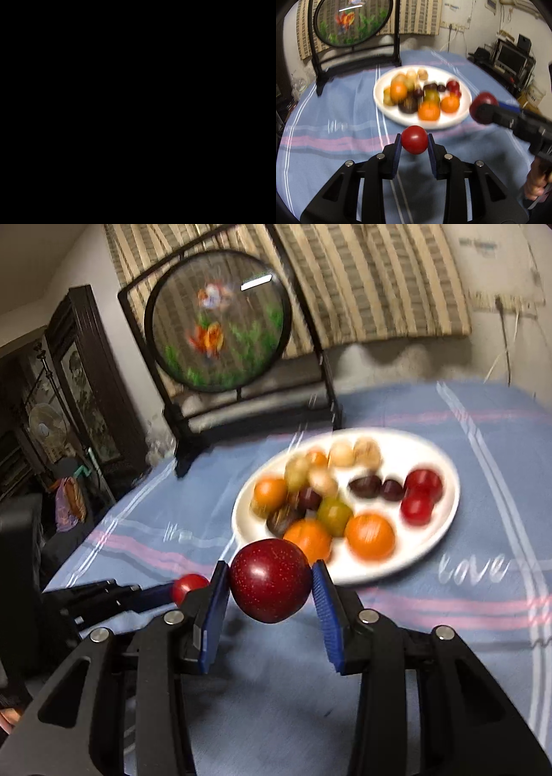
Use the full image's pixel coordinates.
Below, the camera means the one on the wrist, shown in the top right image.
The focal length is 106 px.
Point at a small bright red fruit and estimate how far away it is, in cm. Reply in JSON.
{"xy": [414, 140], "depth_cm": 10.4}
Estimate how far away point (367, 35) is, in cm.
28.8
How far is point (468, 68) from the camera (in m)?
0.439
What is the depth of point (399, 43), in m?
0.346
